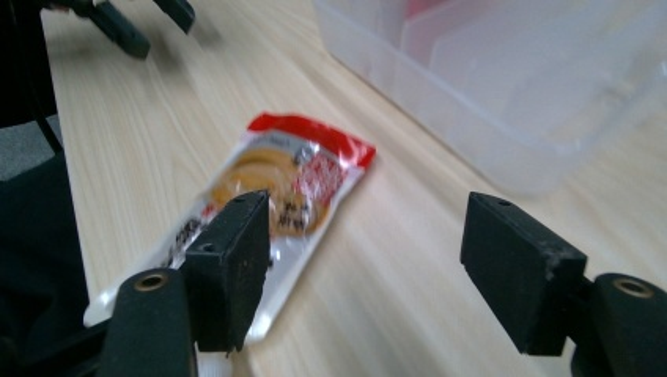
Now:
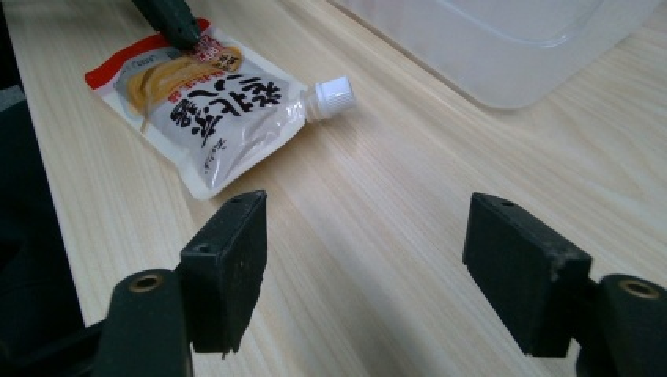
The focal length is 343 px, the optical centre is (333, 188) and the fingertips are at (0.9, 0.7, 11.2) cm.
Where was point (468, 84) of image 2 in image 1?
[485, 165]
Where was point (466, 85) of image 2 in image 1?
[483, 166]
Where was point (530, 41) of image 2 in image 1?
[546, 144]
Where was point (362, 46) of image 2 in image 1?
[380, 118]
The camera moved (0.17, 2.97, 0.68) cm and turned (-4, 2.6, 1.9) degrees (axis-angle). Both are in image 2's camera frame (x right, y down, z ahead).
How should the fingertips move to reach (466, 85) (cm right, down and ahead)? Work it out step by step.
Same point in image 1: (483, 166)
Lens distortion: small
With the camera's turn undone = (483, 166) rotated by (4, -2.6, -1.9) degrees = (465, 138)
Parallax in y = 138 - 85 = 53 px
Pixels from centre = 138 - 188 = -50 px
Depth = (focal length * move down - pixels from centre * move ahead) / parallax = (343 * 2.97 - (-50) * 0.68) / 53 = (1018.71 - (-34)) / 53 = 1052.71 / 53 = 19.9 cm
Right of the camera = (x - centre x) * depth / focal length = (466 - 333) * 19.9 / 343 = 7.7 cm
Down from the camera = (y - centre y) * depth / focal length = (85 - 188) * 19.9 / 343 = -6.0 cm
Offset = (right, down, depth) - fingertips = (7.7, -6.0, 19.9) - (0.9, 0.7, 11.2) = (6.8, -6.7, 8.7) cm
Would closing now pinch that exact spot? no
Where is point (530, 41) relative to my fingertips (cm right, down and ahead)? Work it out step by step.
Same point in image 1: (546, 144)
Lens distortion: small
With the camera's turn undone = (546, 144) rotated by (4, -2.6, -1.9) degrees = (525, 114)
Parallax in y = 114 - 41 = 73 px
Pixels from centre = 114 - 188 = -74 px
Depth = (focal length * move down - pixels from centre * move ahead) / parallax = (343 * 2.97 - (-74) * 0.68) / 73 = (1018.71 - (-50.32)) / 73 = 1069.03 / 73 = 14.6 cm
Right of the camera ~ 8.5 cm
Down from the camera ~ -6.4 cm
Offset = (right, down, depth) - fingertips = (8.5, -6.4, 14.6) - (0.9, 0.7, 11.2) = (7.6, -7.1, 3.4) cm
Would closing now pinch that exact spot? no
